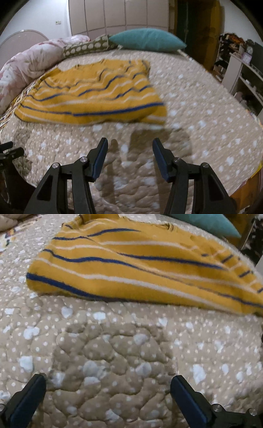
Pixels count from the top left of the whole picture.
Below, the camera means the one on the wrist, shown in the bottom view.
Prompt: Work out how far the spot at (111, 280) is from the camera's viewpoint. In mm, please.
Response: It's 134 mm away.

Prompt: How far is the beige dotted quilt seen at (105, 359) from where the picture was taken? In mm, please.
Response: Roughly 107 mm.

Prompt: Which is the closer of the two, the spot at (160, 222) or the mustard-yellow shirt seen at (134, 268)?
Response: Closer: the mustard-yellow shirt seen at (134, 268)

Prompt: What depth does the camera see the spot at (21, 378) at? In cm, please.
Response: Maybe 8.4 cm.

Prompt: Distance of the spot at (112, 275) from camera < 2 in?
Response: no

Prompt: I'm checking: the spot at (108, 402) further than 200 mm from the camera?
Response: no

